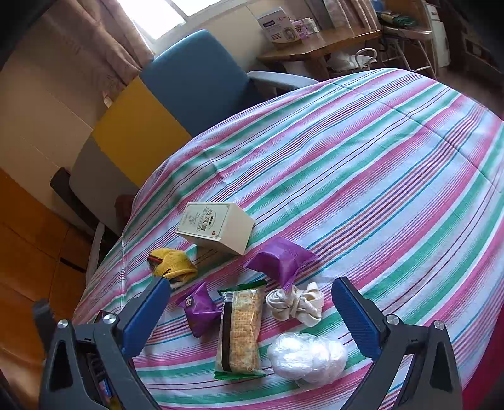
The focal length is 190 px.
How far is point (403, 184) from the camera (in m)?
0.170
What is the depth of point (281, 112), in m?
0.352
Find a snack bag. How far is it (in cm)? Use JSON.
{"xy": [237, 360], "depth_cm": 14.7}
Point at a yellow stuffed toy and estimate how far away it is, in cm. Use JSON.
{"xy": [172, 264], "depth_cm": 25.8}
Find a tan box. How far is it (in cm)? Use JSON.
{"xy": [214, 225], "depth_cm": 22.5}
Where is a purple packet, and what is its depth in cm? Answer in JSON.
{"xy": [280, 259], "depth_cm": 17.3}
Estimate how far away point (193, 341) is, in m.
0.211
